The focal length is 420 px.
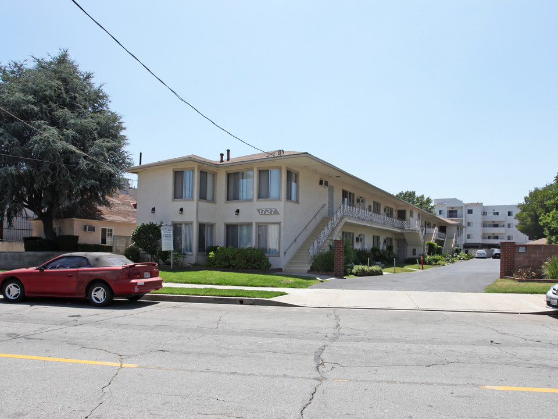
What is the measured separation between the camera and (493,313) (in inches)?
442

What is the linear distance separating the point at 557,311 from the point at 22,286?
1473 centimetres

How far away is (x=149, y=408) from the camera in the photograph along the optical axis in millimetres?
4426

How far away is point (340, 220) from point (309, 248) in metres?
3.73

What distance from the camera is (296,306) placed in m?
12.2

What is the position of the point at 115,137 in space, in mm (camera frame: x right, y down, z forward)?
(-11706, -5177, 30375)

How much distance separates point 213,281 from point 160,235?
8.12 meters

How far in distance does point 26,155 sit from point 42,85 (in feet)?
15.4

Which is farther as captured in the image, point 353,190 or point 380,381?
point 353,190

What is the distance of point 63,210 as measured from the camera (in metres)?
29.5

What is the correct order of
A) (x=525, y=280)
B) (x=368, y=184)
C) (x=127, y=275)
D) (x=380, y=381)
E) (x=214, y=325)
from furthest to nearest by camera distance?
(x=368, y=184), (x=525, y=280), (x=127, y=275), (x=214, y=325), (x=380, y=381)

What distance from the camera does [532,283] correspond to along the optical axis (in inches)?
629

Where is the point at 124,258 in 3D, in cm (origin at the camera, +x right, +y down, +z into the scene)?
(-459, 146, 1262)

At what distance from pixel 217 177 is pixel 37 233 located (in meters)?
18.1

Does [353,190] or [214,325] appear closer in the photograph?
[214,325]

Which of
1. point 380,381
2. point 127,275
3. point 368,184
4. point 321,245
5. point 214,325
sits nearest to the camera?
point 380,381

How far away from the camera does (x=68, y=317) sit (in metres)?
9.81

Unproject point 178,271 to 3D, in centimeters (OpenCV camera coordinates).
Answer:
(-484, 299, 2052)

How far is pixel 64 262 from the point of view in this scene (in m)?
11.9

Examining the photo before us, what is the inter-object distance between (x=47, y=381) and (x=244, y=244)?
18349 mm

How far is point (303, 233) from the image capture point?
24.6 m

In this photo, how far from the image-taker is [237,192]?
2412cm
